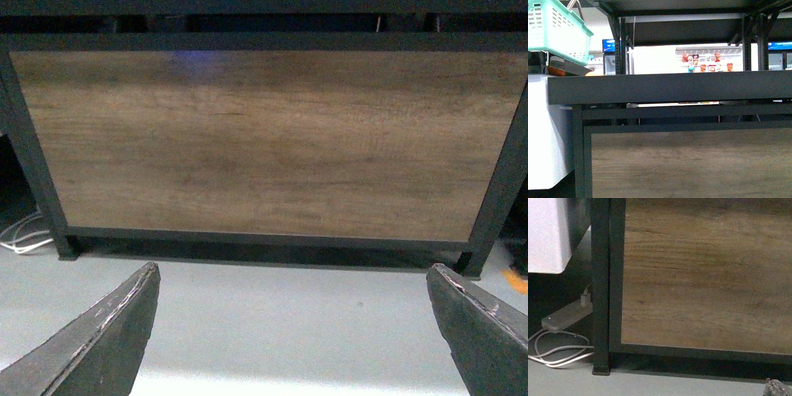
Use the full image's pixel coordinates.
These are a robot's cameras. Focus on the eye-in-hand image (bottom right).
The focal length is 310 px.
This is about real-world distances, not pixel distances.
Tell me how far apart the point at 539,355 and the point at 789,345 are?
0.690 meters

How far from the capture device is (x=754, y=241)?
68.1cm

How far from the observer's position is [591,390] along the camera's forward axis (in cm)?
80.1

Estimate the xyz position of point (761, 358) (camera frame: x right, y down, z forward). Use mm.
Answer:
(262, 161, 823)

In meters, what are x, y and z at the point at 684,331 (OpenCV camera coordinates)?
(0.060, 0.089, 0.788)

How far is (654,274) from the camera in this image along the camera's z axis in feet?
2.347

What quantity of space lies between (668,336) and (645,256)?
0.740 ft

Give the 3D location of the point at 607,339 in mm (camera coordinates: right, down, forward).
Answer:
(-140, 114, 802)

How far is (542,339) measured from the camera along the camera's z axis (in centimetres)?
92.0

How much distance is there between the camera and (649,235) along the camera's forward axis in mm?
672

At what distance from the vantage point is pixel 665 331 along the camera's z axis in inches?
30.99

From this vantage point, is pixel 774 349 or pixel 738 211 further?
pixel 774 349

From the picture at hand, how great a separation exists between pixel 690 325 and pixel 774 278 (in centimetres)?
21.8

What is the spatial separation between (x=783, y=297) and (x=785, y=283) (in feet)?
0.115

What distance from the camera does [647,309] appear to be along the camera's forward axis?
29.96 inches

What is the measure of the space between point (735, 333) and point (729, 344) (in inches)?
1.30

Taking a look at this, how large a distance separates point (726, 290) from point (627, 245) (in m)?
0.251

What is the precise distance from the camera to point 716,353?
0.814m

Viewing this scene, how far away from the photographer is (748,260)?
0.703m
